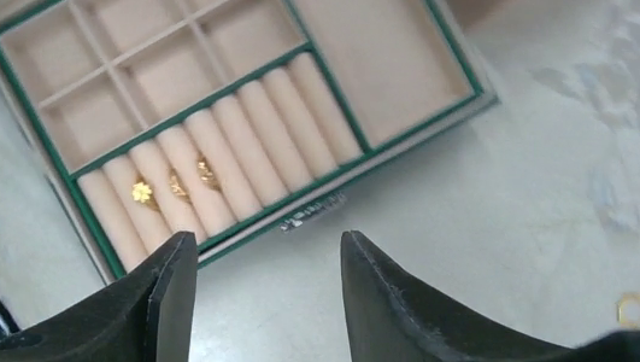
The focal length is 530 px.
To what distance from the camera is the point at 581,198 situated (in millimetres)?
347

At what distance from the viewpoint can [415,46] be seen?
297 millimetres

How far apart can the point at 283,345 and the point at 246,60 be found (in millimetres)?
176

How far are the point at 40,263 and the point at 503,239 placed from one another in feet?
0.965

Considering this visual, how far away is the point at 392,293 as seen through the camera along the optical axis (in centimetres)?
9.7

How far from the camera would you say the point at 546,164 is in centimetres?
34.6

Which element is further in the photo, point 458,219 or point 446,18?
point 458,219

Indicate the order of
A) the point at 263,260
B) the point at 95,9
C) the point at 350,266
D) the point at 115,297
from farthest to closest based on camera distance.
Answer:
the point at 263,260 → the point at 95,9 → the point at 350,266 → the point at 115,297

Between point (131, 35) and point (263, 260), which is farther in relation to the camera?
point (263, 260)

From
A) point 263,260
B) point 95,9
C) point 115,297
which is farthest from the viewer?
point 263,260

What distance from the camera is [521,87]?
34.5cm

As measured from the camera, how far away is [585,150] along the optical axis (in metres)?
0.348

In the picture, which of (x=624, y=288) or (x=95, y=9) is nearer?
(x=95, y=9)

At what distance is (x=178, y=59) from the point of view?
0.936 feet

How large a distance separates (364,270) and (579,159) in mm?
283

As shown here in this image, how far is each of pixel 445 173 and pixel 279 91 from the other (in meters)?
0.126

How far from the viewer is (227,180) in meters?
0.273

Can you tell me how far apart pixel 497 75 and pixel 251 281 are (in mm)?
204

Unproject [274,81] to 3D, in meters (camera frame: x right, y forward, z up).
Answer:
(-0.025, 0.275, 0.052)

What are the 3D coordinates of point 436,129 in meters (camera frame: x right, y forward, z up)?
(0.060, 0.279, 0.027)

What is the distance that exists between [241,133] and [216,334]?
0.135 m

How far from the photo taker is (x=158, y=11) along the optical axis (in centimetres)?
28.2

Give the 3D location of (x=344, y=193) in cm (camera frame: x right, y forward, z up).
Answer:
(1.4, 33.4, -0.8)
